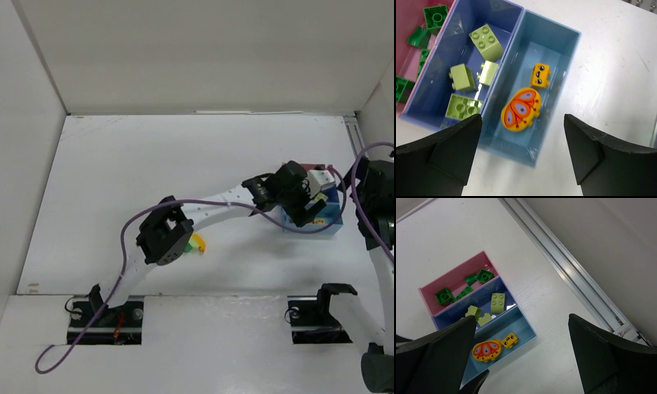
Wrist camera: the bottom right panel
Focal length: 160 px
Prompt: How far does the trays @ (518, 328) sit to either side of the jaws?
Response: left: 1.5 cm

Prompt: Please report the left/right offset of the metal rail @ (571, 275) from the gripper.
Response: right: 12.2 cm

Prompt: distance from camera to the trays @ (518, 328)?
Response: 38.4 cm

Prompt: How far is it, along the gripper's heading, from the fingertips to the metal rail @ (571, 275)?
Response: 23.7 cm

